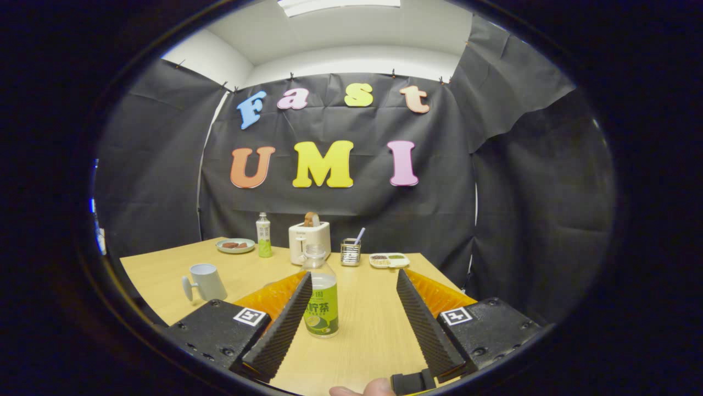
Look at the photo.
Estimate how far from the lens pixel 451,218 is. [centimetres]
=> Roughly 89.1 centimeters.
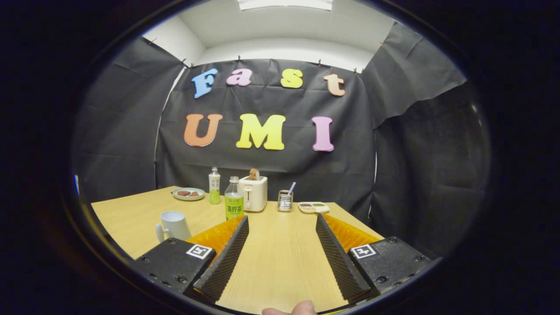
Estimate how far from the lens pixel 259,239 is. [centimetres]
=> Roughly 37.7 centimeters.
